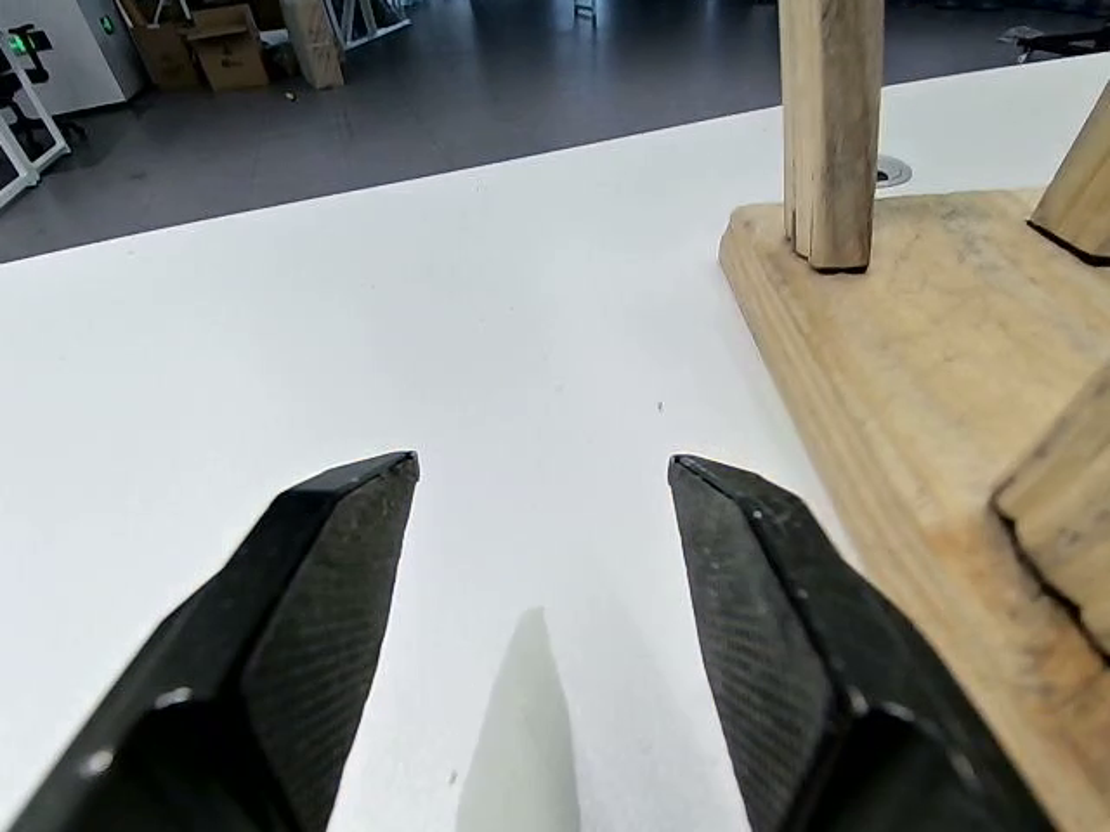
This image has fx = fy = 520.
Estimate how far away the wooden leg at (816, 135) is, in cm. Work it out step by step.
Actual size ~ 3.1 cm
Edge pixels: (784, 135), (876, 135)
Apparent size = 876 - 784 = 92 px
Distance from the camera = focal length * actual size / apparent size = 520 * 3.1 / 92 = 17.5 cm
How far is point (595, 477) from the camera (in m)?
0.163
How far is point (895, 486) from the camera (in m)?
0.125
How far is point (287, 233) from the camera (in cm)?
30.4
